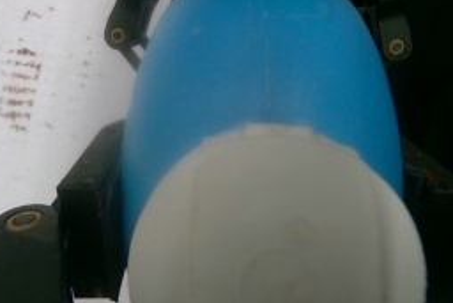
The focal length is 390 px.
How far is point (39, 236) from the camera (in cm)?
6.3
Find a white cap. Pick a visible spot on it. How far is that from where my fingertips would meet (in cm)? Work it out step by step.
Where the fingertips would meet: at (240, 146), depth ~ 11.4 cm
White cap: at (276, 243), depth ~ 5.0 cm
Forward = object depth - fingertip depth = 5.0 - 11.4 = -6.4 cm
Right of the fingertips ~ 0.0 cm
Down from the fingertips ~ 0.9 cm
Total distance = sqrt(forward**2 + right**2 + down**2) = sqrt((-6.4)**2 + 0.0**2 + 0.9**2) = 6.5 cm
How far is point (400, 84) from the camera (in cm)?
40.6
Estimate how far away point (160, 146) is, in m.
0.065
